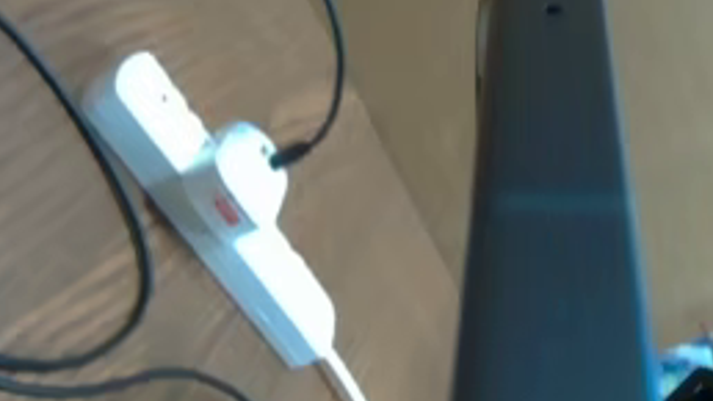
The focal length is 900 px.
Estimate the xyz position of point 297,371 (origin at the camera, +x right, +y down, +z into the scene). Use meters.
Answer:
(-0.036, 0.111, 0.592)

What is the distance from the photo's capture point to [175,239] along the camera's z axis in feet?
1.740

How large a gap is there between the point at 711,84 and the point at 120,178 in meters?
0.621

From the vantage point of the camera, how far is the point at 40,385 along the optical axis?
0.383m

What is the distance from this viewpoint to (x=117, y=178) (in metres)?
0.505

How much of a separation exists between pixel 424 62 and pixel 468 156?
0.354ft

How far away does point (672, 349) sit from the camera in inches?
38.92

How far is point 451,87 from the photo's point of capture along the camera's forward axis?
37.20 inches

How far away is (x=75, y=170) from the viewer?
481 millimetres

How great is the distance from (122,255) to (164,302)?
0.108 feet

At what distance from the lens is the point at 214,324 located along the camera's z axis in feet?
1.741

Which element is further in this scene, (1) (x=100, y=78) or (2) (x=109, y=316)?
(1) (x=100, y=78)

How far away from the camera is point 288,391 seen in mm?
570

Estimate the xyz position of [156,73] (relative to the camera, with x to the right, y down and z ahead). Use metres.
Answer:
(-0.106, -0.068, 0.536)

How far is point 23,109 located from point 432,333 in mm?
487

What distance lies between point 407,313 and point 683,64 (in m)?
0.379

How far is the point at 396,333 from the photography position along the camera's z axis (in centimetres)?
78.0

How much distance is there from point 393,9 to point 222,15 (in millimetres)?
254

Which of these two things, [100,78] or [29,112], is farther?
[100,78]

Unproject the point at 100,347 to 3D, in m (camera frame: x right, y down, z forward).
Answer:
(-0.113, 0.068, 0.435)
